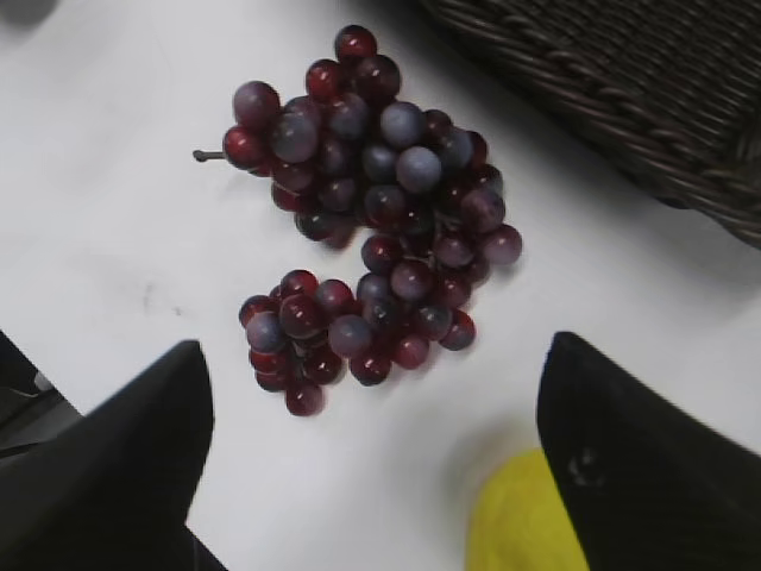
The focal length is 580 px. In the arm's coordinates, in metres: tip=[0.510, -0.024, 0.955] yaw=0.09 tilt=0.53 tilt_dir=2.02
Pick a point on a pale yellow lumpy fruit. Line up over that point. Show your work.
Pale yellow lumpy fruit: at (521, 529)
Going straight down, the gripper lands at: (430, 343)
Error right in the picture ≈ 0.035 m
Error up in the picture ≈ -0.069 m
Picture right, in the arm's axes = (cos(yaw), sin(yaw)) = (cos(0.09), sin(0.09)) = (0.996, 0.090)
Picture up, in the arm's axes = (-sin(yaw), cos(yaw)) = (-0.090, 0.996)
Move = error right × picture right + error up × picture up = 0.035 × (0.996, 0.090) + (-0.069) × (-0.090, 0.996) = (0.041, -0.066) m
Target = tip + move = (0.510, -0.024) + (0.041, -0.066) = (0.551, -0.090) m
Length of the move = √(0.041² + (-0.066)²) = 0.078 m
Lined up already (within 0.02 m)? 0.078 ≥ 0.02, so no
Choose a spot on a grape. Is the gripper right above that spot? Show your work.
Grape: at (255, 100)
Going straight down, the gripper lands at: (430, 343)
Error right in the picture ≈ -0.063 m
Error up in the picture ≈ 0.095 m
Picture right, in the arm's axes = (cos(yaw), sin(yaw)) = (cos(0.09), sin(0.09)) = (0.996, 0.090)
Picture up, in the arm's axes = (-sin(yaw), cos(yaw)) = (-0.090, 0.996)
Move = error right × picture right + error up × picture up = -0.063 × (0.996, 0.090) + 0.095 × (-0.090, 0.996) = (-0.071, 0.089) m
Target = tip + move = (0.510, -0.024) + (-0.071, 0.089) = (0.439, 0.065) m
Length of the move = √((-0.071)² + 0.089²) = 0.114 m
Lined up (within 0.02 m)? 0.114 ≥ 0.02, so no
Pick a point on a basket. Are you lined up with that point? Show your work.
Basket: at (654, 80)
Going straight down, the gripper lands at: (430, 343)
Error right in the picture ≈ 0.101 m
Error up in the picture ≈ 0.117 m
Picture right, in the arm's axes = (cos(yaw), sin(yaw)) = (cos(0.09), sin(0.09)) = (0.996, 0.090)
Picture up, in the arm's axes = (-sin(yaw), cos(yaw)) = (-0.090, 0.996)
Move = error right × picture right + error up × picture up = 0.101 × (0.996, 0.090) + 0.117 × (-0.090, 0.996) = (0.090, 0.126) m
Target = tip + move = (0.510, -0.024) + (0.090, 0.126) = (0.600, 0.102) m
Length of the move = √(0.090² + 0.126²) = 0.155 m
Lined up (within 0.02 m)? 0.155 ≥ 0.02, so no
